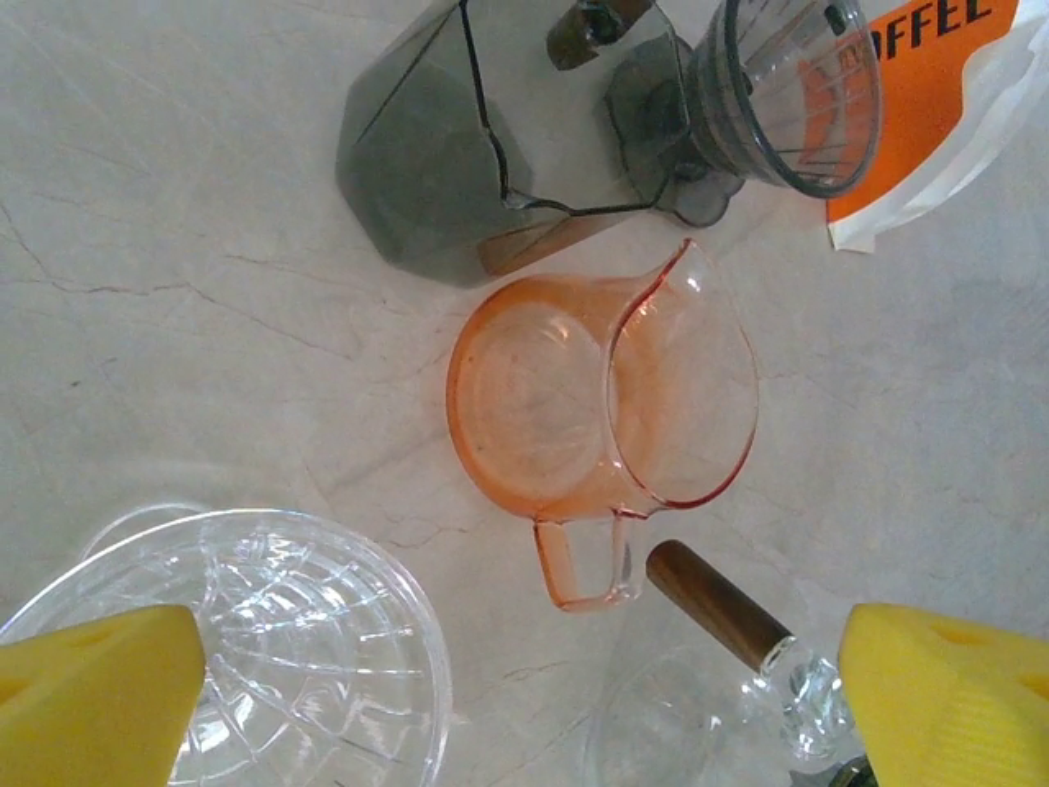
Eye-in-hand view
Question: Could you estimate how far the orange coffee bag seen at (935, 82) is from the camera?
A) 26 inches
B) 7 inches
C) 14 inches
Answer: C) 14 inches

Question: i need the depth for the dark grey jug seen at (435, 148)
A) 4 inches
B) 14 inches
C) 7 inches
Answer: C) 7 inches

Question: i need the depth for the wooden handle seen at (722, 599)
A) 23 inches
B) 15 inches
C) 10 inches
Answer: C) 10 inches

